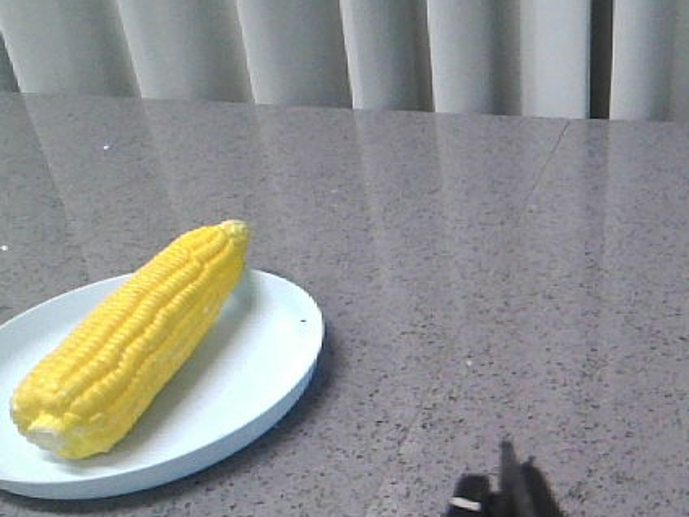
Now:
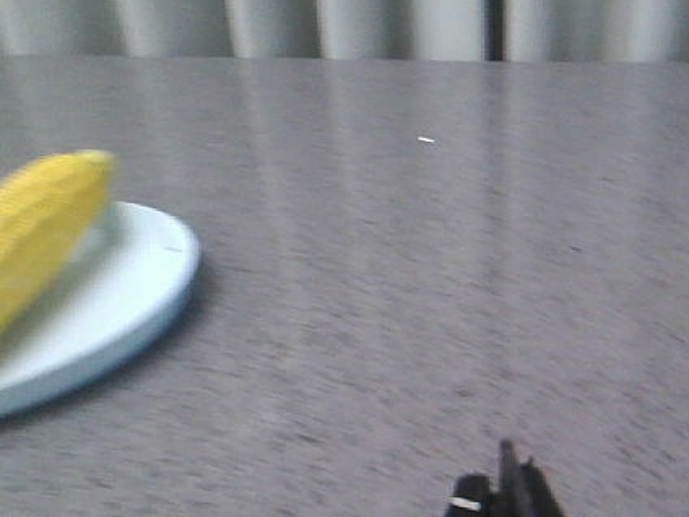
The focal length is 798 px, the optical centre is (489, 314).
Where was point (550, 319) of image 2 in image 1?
[657, 416]
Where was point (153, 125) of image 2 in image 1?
[277, 181]
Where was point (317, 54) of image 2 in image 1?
[428, 108]
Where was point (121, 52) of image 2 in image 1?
[243, 99]
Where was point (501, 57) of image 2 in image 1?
[604, 116]
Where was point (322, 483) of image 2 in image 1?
out of view
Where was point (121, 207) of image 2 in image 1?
[255, 275]
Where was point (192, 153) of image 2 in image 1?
[313, 212]
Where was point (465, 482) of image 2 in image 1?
on the gripper
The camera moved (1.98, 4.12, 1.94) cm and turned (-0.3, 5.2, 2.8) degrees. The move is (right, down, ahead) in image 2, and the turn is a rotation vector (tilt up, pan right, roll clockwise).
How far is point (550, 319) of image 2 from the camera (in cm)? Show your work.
Same point in image 1: (657, 416)
Lens distortion: small
Without the rotation = (657, 416) rotated by (0.3, -5.2, -2.8) degrees = (587, 404)
Disparity in y = 404 − 319 = 85 px
Pixels from centre = 404 − 314 = 90 px
Depth = (focal length × move down − pixels from centre × move ahead) ÷ disparity = (798 × 4.12 − 90 × 1.94) ÷ 85 = (3287.76 − 174.6) ÷ 85 = 3113.16 ÷ 85 = 36.6 cm
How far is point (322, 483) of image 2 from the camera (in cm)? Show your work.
Same point in image 1: out of view, so can't triangulate
Depth by eye ≈ 28.5 cm
